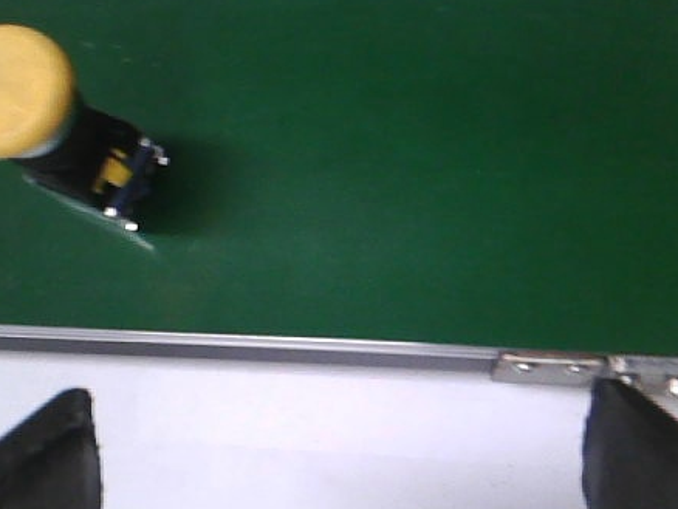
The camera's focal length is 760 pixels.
Input: Which is the more distant of the spot at x=654, y=500 and the spot at x=460, y=273?
Output: The spot at x=460, y=273
Input: I'd like to know the distance between the spot at x=654, y=500 and the yellow button at x=36, y=113. Give it in centimetres.
Output: 16.3 cm
Input: How far does the yellow button at x=36, y=113 lie from the point of view of this shot (centimetres)?
Output: 19.1 cm
Input: Need depth of the spot at x=54, y=378 from the camera. Give it in centimetres.
Output: 33.0 cm
